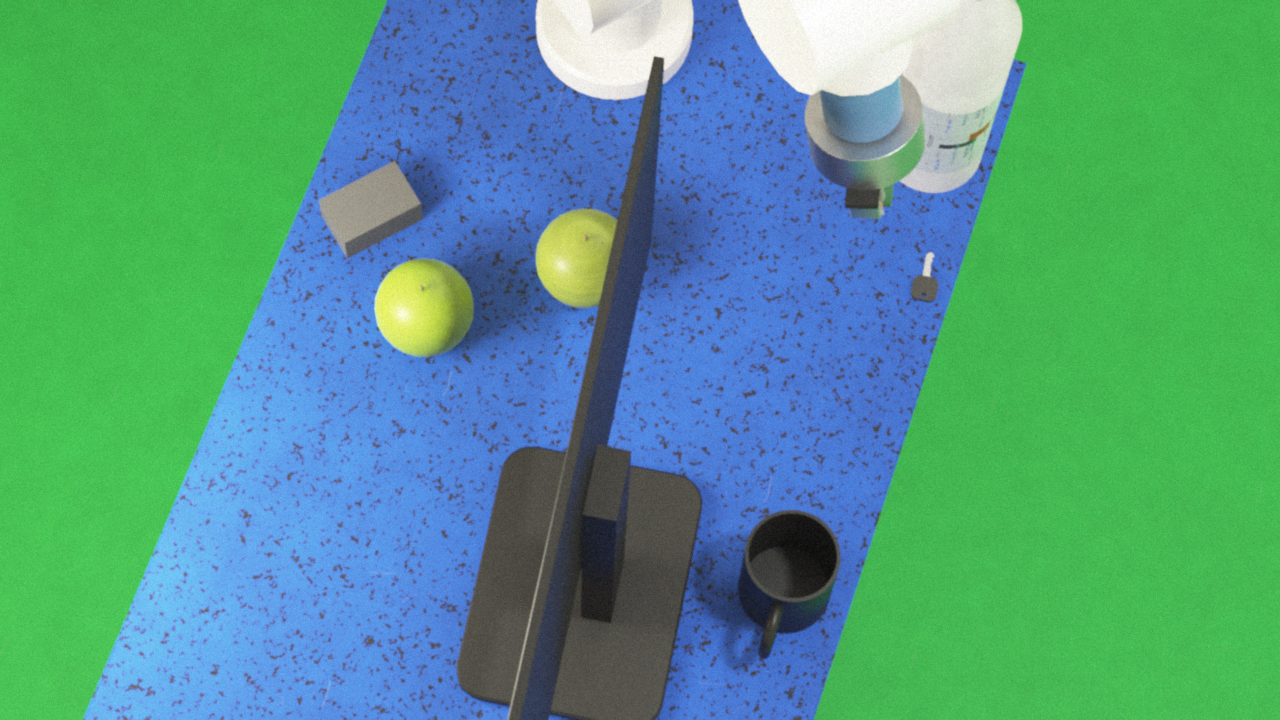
Could you tell me how far apart the surface at [646, 41] and the key at [925, 283] really are? Round it. Answer in a sentence.
The distance from the surface at [646, 41] to the key at [925, 283] is 32 centimetres.
So which is further, the monitor at [587, 527] or the surface at [646, 41]? Answer in a sentence.
As for the monitor at [587, 527] and the surface at [646, 41], the farther away is the surface at [646, 41].
what is distance of the mug at [788, 573] to the camera
Round it. Answer in a sentence.
The estimated depth of the mug at [788, 573] from the camera is 231 centimetres.
Depth to the key at [925, 283], please. Round it. Answer in a sentence.
The estimated depth of the key at [925, 283] from the camera is 241 centimetres.
how far away is the block at [371, 209] from the camera in this shot
Round it. Answer in a sentence.
From the viewpoint of this photo, the block at [371, 209] is 239 centimetres away.
Depth of the surface at [543, 3] from the viewer? Round it. Answer in a sentence.
The z-distance from the camera to the surface at [543, 3] is 246 centimetres.
is the surface at [312, 165] behind the surface at [687, 48] depth-wise
Write 1 for yes and 0 for no.
1
